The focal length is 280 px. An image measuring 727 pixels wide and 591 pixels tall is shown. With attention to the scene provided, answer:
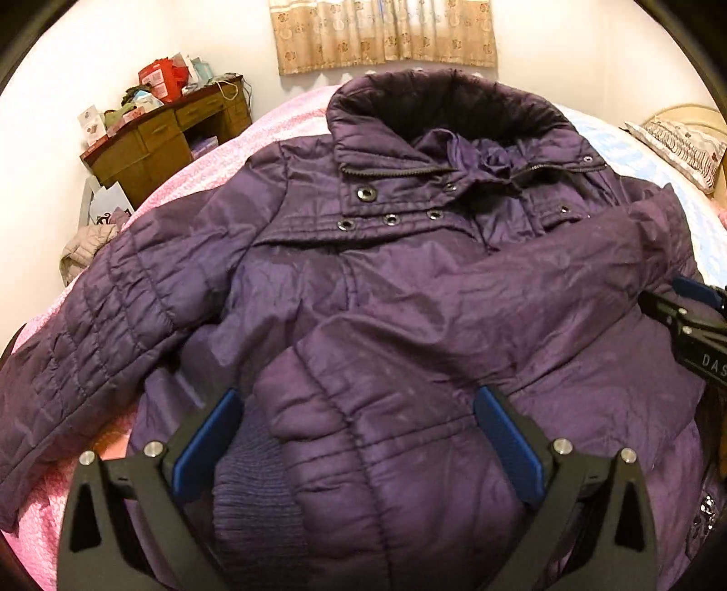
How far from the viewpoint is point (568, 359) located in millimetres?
92

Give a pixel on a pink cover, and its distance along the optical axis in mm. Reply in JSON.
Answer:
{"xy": [282, 123], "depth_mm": 379}

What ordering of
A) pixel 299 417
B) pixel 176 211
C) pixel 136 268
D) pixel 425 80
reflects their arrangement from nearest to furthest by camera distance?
1. pixel 299 417
2. pixel 136 268
3. pixel 176 211
4. pixel 425 80

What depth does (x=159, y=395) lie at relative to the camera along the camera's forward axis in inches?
3.75

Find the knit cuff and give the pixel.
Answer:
(255, 491)

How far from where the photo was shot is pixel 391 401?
0.083 m

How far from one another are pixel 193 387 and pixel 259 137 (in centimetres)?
38.9

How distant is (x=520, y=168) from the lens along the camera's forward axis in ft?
0.587

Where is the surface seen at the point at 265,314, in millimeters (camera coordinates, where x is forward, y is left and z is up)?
(125, 41, -3)

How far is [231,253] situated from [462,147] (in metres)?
0.225

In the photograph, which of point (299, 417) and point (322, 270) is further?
point (322, 270)

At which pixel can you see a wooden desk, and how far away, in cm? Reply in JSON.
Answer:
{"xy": [159, 141], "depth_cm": 92.1}

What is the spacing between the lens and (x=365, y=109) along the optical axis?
20.0 cm

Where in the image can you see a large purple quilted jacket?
(409, 282)

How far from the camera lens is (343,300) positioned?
136 millimetres

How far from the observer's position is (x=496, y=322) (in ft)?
0.330

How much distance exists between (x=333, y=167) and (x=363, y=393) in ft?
0.596

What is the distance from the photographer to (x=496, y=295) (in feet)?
0.347

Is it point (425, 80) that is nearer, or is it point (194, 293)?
point (194, 293)

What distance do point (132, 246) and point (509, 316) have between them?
8.74 inches

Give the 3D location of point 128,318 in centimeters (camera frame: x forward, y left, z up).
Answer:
(11.0, 11.8, -0.5)
